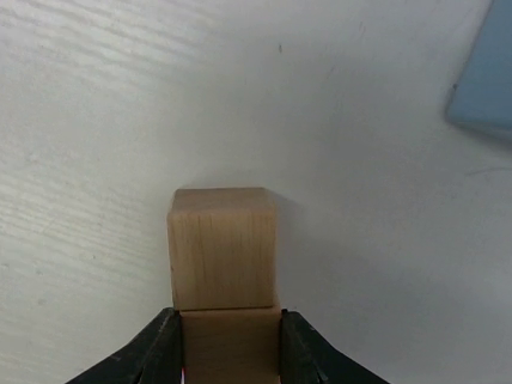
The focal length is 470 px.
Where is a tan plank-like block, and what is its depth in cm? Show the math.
Pixel: (223, 229)
Edges: (170, 250), (274, 247)
Size in pixels = √((274 − 170)² + (250 − 247)²) = 104 px
Physical size ≈ 2.9 cm
Distance from the camera = focal length × physical size / size in pixels = 470 × 2.9 / 104 = 13.1 cm
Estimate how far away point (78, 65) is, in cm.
13.8
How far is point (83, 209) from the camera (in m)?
0.15
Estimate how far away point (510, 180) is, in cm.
15.7
